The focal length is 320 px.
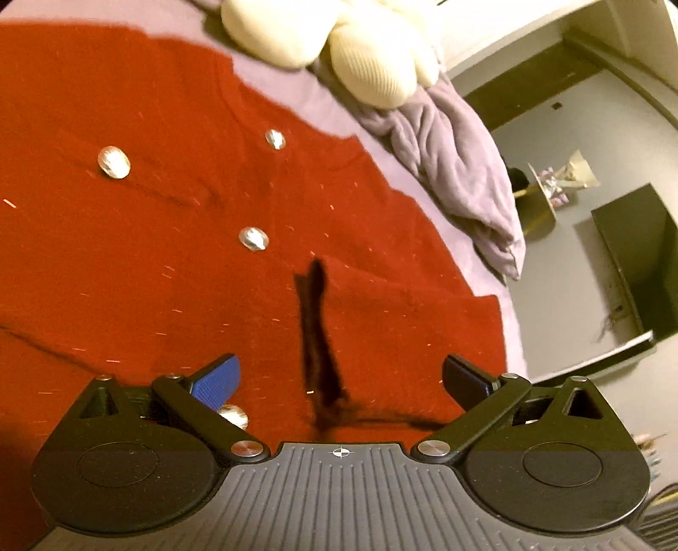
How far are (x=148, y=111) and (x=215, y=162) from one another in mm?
66

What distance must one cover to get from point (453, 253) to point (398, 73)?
29.5 cm

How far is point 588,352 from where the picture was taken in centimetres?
138.6

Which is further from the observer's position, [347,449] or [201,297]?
[201,297]

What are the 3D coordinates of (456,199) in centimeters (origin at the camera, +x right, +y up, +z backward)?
(19.8, 13.8, -50.2)

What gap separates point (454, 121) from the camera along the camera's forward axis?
0.52 meters

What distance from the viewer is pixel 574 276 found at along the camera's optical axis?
163.8 centimetres

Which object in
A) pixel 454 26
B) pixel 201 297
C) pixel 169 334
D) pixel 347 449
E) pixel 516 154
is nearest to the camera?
pixel 347 449

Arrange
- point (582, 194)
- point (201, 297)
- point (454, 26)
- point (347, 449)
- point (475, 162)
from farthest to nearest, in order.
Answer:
point (582, 194) → point (454, 26) → point (475, 162) → point (201, 297) → point (347, 449)

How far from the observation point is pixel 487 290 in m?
0.53

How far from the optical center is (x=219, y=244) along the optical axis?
0.18m

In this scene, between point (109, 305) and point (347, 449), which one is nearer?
point (347, 449)

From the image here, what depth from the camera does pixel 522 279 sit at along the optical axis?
77.50 inches

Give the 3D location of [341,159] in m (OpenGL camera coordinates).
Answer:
(0.002, 0.130, -0.322)

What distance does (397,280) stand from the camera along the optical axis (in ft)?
0.92

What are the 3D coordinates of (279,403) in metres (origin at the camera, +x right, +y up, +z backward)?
(-0.033, -0.068, -0.164)

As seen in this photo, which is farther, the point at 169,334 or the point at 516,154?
the point at 516,154

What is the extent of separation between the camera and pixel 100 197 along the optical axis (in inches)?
5.10

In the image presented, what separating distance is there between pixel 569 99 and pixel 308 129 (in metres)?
3.28

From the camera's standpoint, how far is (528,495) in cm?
4.1

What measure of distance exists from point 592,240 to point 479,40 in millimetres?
1504

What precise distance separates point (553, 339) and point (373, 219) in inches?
74.21

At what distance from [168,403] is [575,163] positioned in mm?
2429
